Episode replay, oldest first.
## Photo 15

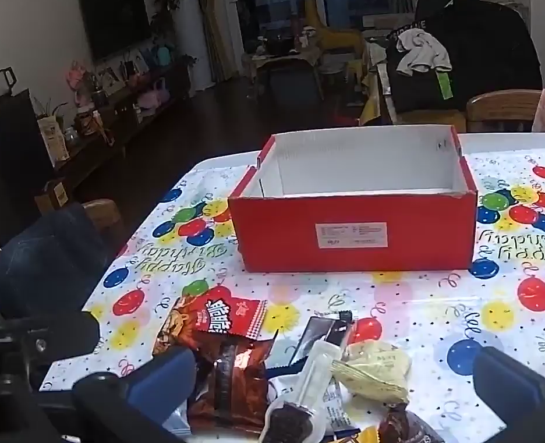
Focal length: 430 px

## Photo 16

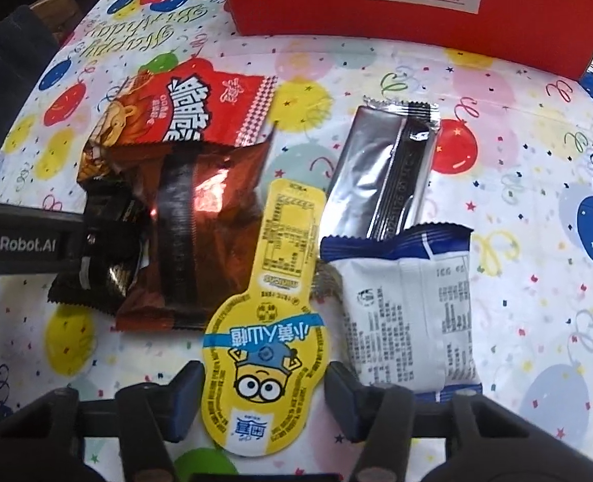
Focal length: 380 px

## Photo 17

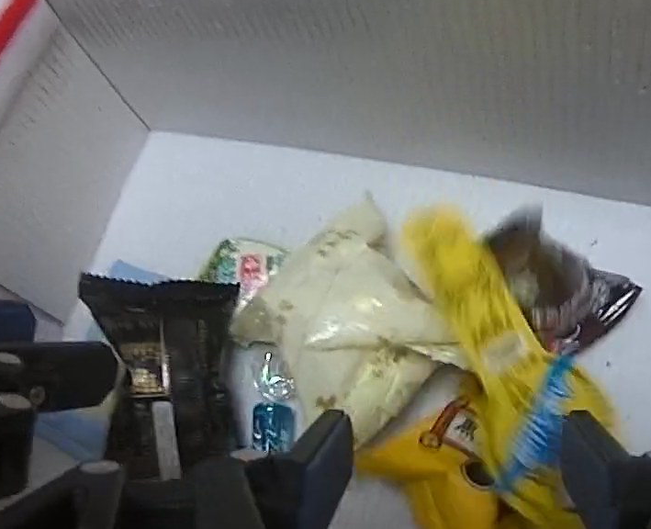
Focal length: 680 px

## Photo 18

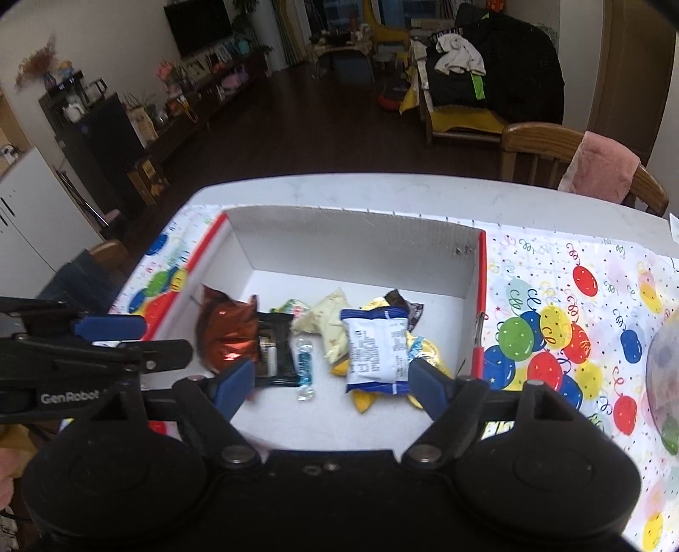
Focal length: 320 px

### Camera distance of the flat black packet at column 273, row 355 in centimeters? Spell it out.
Thirty-one centimetres.

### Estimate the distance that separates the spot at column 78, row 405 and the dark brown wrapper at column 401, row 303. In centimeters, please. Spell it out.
Twenty-seven centimetres.

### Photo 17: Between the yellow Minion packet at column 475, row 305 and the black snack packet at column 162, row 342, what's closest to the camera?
The yellow Minion packet.

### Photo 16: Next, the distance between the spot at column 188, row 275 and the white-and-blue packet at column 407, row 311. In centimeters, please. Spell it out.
Nine centimetres.

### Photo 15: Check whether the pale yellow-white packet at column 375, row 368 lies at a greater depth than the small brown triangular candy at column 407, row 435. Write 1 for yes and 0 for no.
1

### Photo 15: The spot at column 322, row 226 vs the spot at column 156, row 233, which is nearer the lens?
The spot at column 322, row 226.

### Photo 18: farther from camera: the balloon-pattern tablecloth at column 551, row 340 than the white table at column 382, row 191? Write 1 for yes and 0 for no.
0

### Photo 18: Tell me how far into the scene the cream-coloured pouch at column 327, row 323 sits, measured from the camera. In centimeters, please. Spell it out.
Thirty centimetres.

